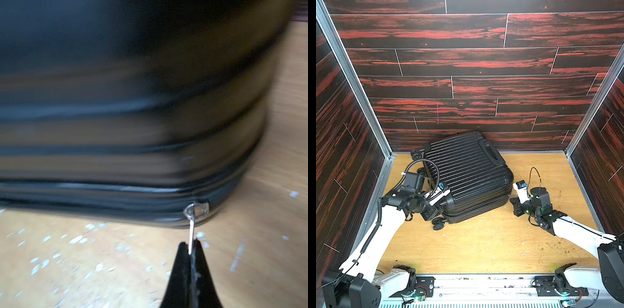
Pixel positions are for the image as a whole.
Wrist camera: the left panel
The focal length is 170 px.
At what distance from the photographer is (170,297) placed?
0.060 m

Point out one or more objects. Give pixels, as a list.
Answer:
- zipper track (96, 188)

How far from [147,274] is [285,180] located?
17.9cm

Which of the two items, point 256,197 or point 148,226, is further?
point 148,226

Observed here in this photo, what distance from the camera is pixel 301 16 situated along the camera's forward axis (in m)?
0.289

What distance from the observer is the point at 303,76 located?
0.754 ft

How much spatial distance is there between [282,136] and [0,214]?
1.310 ft

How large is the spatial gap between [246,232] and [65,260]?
0.207 m

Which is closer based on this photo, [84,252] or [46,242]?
[84,252]

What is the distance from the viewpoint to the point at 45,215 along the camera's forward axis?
0.257 m

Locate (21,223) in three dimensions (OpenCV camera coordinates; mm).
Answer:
(-174, 86, 264)

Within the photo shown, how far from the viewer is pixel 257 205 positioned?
17.5 cm

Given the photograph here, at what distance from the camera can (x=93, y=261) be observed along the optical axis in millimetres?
208

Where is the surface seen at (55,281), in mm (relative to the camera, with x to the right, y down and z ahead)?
(-106, 132, 212)

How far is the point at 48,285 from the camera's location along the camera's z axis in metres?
0.213

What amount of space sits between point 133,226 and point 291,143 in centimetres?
21.7

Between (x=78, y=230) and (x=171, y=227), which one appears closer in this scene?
(x=171, y=227)

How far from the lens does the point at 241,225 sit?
0.171 meters
